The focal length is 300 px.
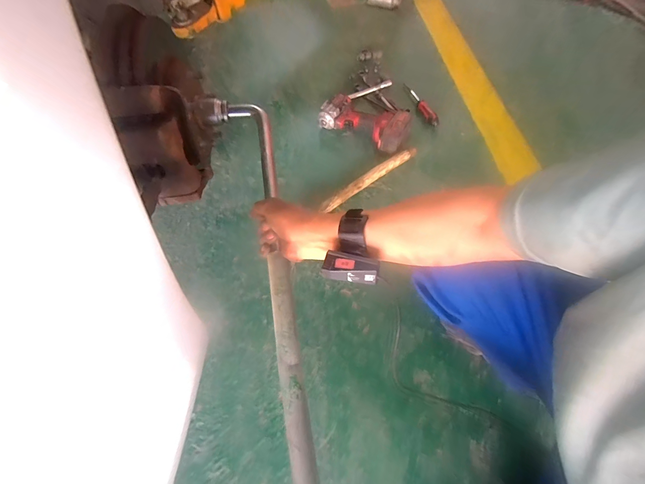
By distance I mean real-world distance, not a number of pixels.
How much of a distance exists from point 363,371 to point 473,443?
0.792 ft

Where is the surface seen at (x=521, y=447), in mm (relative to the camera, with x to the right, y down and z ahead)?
(380, 393, 565)

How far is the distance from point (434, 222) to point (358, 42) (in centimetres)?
105.9

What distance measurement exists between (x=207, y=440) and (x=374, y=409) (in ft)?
1.129

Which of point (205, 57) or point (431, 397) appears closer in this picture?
point (431, 397)

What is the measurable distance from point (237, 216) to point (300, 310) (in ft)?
1.055

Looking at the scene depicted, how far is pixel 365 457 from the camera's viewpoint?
1.885ft

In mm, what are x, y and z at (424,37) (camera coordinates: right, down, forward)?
(402, -803, 1161)

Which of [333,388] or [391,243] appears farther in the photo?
[333,388]

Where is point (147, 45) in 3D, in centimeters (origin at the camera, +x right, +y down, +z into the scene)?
(-26.2, -29.5, 44.4)

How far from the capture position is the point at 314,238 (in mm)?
407

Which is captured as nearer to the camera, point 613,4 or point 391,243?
point 391,243

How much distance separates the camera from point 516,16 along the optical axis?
1.203 meters

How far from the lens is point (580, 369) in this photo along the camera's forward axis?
0.251 meters

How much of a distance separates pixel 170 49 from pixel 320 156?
0.497 m

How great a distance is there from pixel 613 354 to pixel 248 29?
57.21 inches

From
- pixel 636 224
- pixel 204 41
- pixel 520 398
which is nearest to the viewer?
pixel 636 224

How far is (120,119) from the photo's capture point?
37.9 centimetres

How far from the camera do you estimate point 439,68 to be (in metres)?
1.104

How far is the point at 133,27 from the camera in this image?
0.424 metres

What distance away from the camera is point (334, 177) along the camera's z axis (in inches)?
35.09

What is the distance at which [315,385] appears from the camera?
24.76 inches

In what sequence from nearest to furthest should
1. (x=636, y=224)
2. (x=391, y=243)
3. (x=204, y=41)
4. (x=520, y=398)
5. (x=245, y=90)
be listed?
(x=636, y=224), (x=391, y=243), (x=520, y=398), (x=245, y=90), (x=204, y=41)
